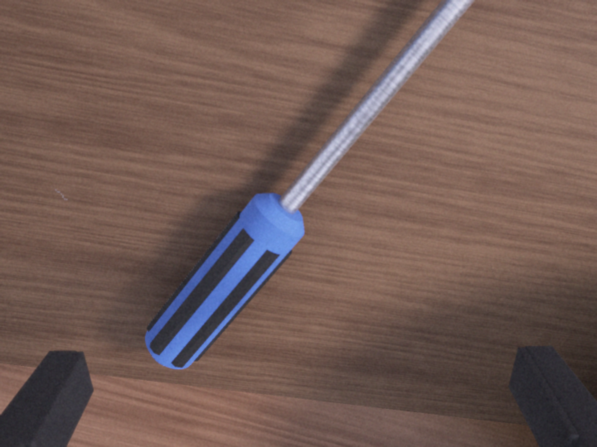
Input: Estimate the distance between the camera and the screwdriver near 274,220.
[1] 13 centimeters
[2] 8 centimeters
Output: 1
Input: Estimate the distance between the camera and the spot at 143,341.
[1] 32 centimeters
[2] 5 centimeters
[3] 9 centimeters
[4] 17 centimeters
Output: 4
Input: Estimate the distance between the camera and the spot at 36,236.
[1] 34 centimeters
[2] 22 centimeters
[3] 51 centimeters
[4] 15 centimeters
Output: 4
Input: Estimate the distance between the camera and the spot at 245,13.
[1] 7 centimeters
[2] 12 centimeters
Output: 2
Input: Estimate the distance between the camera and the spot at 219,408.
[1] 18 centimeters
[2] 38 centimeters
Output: 1
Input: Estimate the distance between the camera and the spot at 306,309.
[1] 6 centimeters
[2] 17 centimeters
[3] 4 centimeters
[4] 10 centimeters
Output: 2
